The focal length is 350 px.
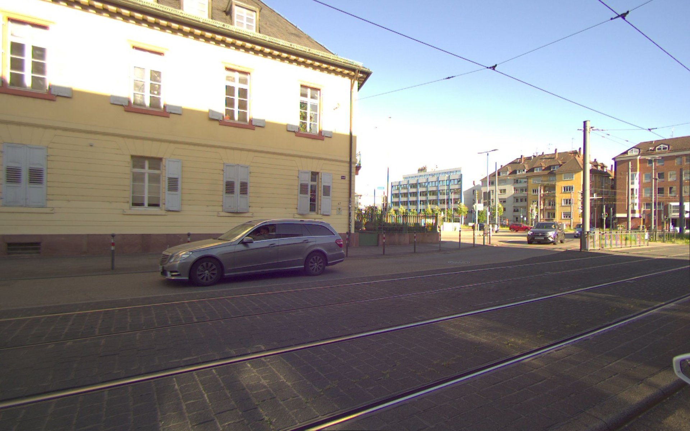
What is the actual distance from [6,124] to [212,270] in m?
9.90

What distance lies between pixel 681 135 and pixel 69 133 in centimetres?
10884

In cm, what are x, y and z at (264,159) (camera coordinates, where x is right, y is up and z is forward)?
(-382, 260, 1626)

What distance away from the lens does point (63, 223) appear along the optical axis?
494 inches

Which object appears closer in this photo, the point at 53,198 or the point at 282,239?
the point at 282,239

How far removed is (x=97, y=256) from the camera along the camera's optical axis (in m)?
12.0

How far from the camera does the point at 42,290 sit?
7239mm

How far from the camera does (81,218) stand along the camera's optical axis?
12.8 m

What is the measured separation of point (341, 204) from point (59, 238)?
1157 cm

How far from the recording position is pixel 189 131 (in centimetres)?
1456

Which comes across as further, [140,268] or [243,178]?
[243,178]

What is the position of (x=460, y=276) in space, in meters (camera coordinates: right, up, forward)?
(2.83, -1.40, 8.85)

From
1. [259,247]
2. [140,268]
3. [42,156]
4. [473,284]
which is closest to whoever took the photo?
[473,284]

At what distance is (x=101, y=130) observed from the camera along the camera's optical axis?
12995 mm

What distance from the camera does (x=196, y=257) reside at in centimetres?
835

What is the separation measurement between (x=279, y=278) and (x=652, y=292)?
812 centimetres

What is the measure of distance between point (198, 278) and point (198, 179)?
23.9 ft

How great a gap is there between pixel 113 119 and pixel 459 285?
1341 cm

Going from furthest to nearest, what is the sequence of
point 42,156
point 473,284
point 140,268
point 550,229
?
point 550,229
point 42,156
point 140,268
point 473,284

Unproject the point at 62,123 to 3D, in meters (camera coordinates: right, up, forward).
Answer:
(-10.00, 3.20, 12.42)

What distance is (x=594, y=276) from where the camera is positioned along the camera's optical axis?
9.00m

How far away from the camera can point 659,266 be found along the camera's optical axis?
11253 millimetres

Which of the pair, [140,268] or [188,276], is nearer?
[188,276]
